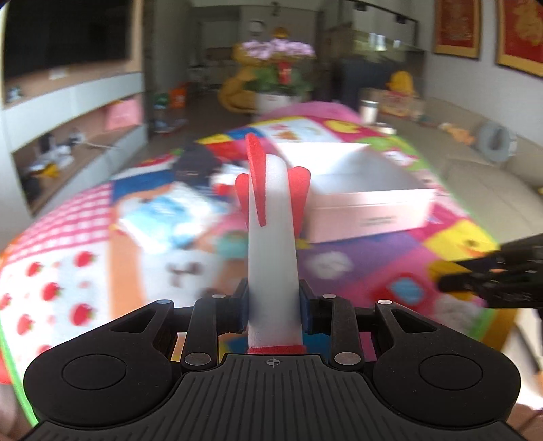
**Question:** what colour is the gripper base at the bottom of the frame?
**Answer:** Black

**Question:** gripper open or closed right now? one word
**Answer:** Closed

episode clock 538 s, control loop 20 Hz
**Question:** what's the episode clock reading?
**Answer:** 538 s

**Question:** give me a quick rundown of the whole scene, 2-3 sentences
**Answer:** A black gripper base sits at the bottom of the view, with a long white and red piece standing upright in front of it. Behind it is a table with a bright multicoloured patterned cover, holding a pale box-shaped container and some blurry items. The room behind is out of focus, with flowers in a vase and red framed pictures on the wall.

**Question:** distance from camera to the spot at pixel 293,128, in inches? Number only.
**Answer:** 28.0

